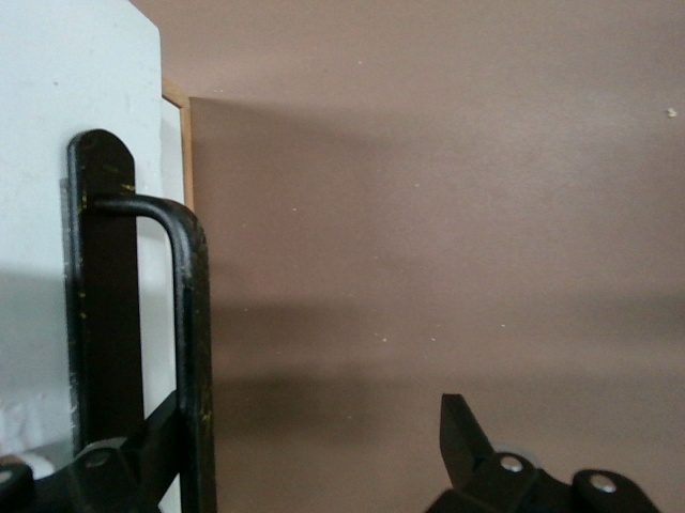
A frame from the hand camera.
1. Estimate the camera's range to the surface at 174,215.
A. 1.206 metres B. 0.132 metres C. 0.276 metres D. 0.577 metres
B
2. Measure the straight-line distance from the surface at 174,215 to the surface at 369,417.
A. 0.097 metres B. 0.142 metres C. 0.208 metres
C
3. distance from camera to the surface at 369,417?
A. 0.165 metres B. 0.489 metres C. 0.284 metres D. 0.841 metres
C
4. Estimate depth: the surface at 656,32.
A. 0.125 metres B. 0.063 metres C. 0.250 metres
C
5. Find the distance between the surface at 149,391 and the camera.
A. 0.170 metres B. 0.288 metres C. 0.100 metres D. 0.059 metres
A
